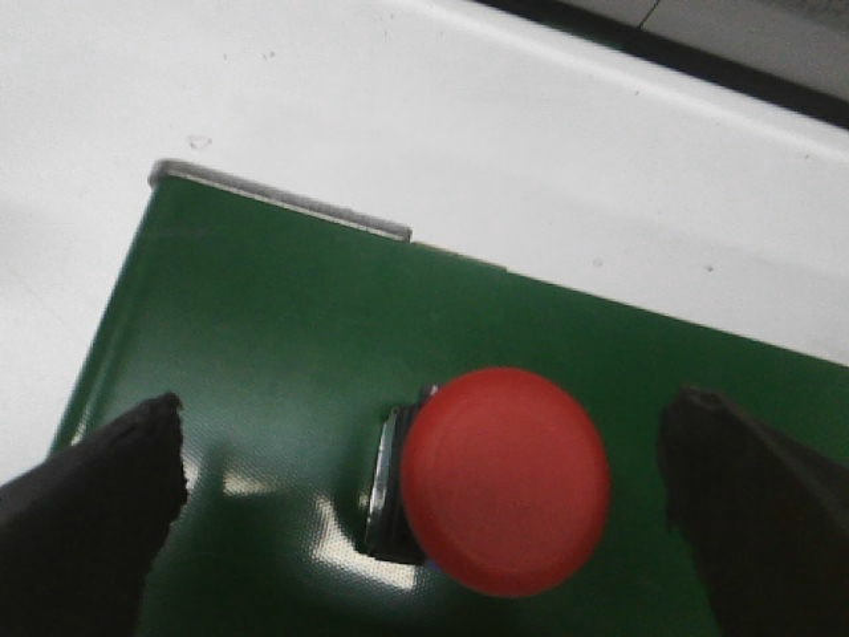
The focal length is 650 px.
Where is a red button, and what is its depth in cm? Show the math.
Location: (506, 474)
Endpoints: (495, 595), (514, 369)
Size in the image = sqrt((514 - 495)**2 + (595 - 369)**2) = 227 px
True size ~ 3.9 cm
Depth = focal length * true size / size in the image = 650 * 3.9 / 227 = 11.2 cm
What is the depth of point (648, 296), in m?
0.29
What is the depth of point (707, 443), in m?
0.09
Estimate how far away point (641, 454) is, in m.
0.20
